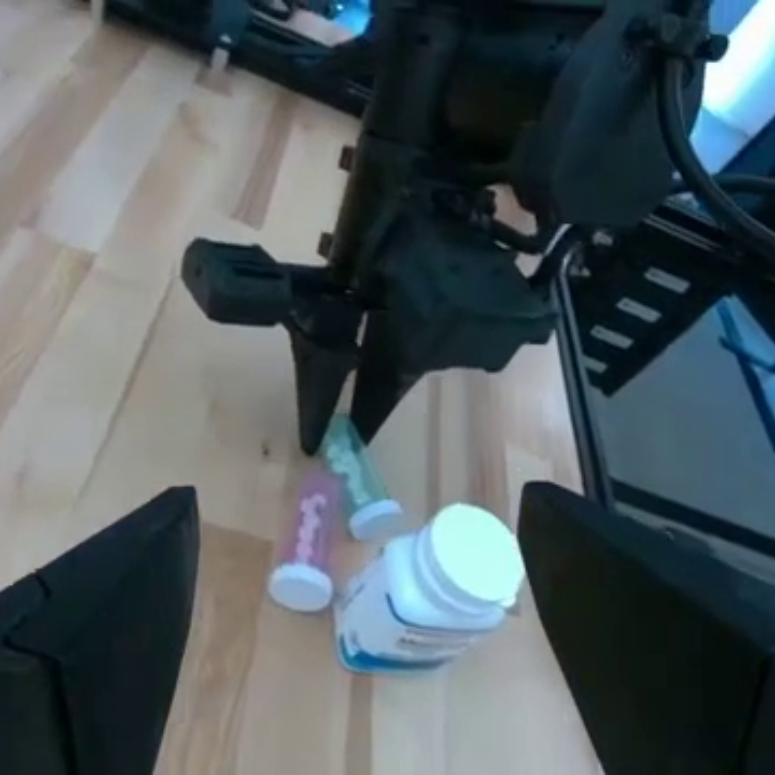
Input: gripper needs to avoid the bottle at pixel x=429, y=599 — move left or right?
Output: left
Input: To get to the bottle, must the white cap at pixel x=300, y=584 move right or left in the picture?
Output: right
